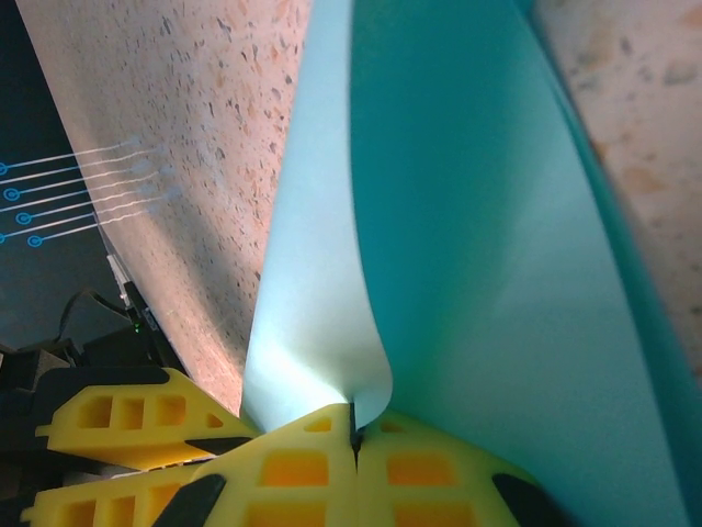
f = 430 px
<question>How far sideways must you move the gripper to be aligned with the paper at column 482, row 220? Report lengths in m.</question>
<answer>0.014 to the right</answer>
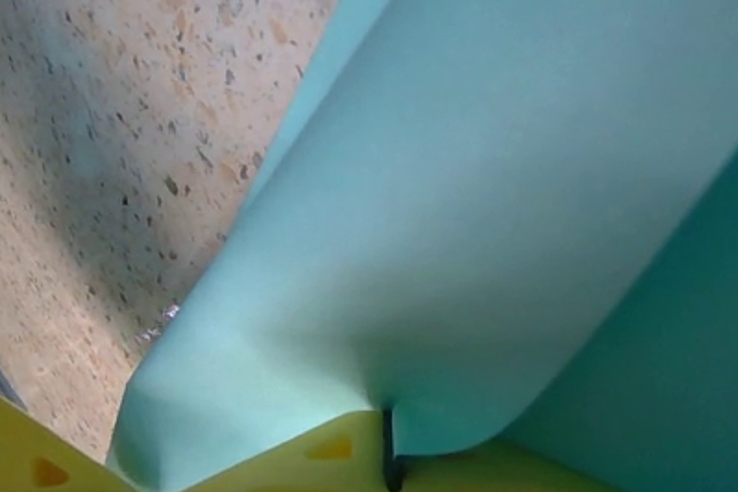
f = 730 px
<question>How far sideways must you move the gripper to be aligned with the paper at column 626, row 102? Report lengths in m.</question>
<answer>0.016 to the right</answer>
